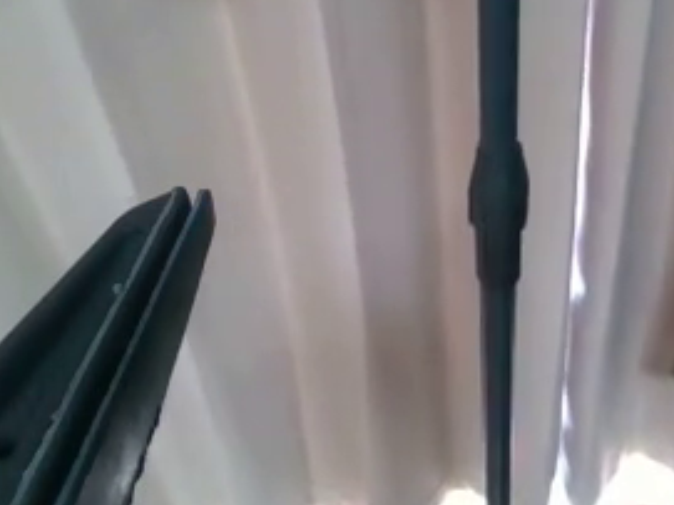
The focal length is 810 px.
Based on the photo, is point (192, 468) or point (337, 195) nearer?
point (337, 195)

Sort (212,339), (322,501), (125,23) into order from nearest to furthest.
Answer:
(125,23) → (212,339) → (322,501)

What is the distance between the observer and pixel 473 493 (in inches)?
40.06

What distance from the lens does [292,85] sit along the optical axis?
60.4 cm

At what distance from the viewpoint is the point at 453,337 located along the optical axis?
80.7 centimetres

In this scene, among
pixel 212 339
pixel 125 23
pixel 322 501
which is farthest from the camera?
pixel 322 501

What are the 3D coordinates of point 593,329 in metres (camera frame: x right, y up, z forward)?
(0.252, -0.076, 0.767)

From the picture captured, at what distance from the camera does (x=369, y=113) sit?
24.59 inches

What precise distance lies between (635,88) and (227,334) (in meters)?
0.429

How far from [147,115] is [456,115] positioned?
0.233m

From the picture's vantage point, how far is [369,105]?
2.038ft

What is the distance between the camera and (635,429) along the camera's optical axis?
0.919m

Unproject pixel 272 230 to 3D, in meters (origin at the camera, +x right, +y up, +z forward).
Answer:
(-0.052, 0.019, 0.694)

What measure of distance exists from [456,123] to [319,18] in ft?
0.460

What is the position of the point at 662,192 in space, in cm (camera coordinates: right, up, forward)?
(28.4, 5.2, 67.4)

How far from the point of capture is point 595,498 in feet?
3.275

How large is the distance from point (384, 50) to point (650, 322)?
15.98 inches

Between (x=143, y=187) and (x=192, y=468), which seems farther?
(x=192, y=468)

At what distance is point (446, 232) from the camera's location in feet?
2.350

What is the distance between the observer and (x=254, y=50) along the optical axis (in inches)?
22.94

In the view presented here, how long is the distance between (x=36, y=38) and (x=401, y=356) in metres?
0.443

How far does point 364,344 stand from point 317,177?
20.9cm
